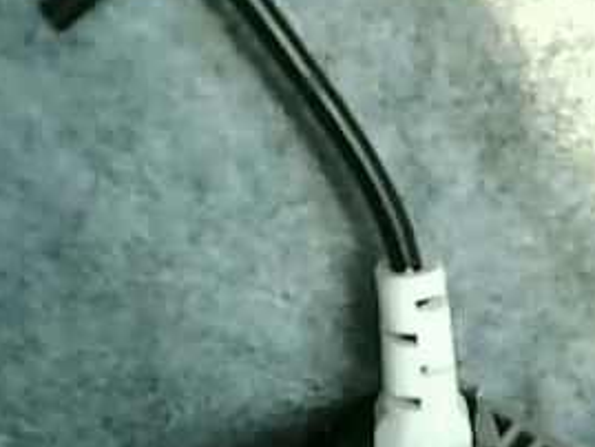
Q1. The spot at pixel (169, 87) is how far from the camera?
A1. 11.6cm

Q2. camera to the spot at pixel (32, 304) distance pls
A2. 12.4cm

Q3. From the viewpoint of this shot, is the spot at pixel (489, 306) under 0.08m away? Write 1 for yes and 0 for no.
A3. 0

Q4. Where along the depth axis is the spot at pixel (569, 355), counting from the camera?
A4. 12.1cm

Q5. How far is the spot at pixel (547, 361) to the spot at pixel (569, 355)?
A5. 0.3cm

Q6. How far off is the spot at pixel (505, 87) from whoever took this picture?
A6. 11.3cm

